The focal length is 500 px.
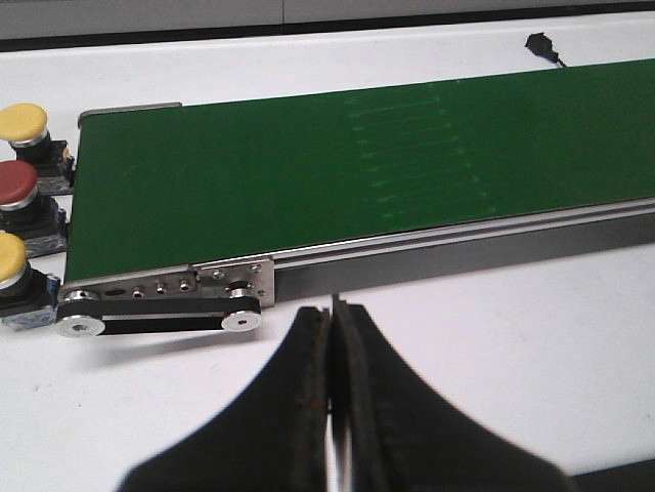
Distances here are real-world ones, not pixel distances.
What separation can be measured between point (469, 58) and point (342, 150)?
26.9cm

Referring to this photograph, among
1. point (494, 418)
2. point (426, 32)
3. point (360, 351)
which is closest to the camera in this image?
point (360, 351)

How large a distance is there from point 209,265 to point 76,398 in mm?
130

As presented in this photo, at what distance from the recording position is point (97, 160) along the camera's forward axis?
368mm

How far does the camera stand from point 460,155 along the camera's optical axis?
388 mm

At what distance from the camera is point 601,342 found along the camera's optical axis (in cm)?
38.0

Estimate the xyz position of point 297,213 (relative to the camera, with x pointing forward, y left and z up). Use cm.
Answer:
(35.0, 2.2, 0.7)

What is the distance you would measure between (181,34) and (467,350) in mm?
451

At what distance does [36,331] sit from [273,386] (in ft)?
1.151

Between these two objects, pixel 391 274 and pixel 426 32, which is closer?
pixel 391 274

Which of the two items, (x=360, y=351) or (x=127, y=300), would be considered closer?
(x=360, y=351)

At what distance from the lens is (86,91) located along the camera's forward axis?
1.672ft

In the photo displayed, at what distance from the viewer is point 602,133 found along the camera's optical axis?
409 mm

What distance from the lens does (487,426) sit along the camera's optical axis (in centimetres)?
34.1

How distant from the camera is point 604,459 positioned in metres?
0.332

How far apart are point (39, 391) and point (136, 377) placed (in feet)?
0.207

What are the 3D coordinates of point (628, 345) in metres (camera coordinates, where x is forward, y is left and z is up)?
(0.379, -0.225, -0.092)

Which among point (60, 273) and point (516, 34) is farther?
point (516, 34)

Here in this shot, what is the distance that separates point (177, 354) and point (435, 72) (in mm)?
394

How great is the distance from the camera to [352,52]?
568 millimetres

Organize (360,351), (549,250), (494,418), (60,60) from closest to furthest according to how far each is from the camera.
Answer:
(360,351) < (494,418) < (549,250) < (60,60)

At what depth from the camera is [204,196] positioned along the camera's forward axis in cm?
35.5

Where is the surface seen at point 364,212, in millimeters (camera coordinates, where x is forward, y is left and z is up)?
(353, -26, 7)
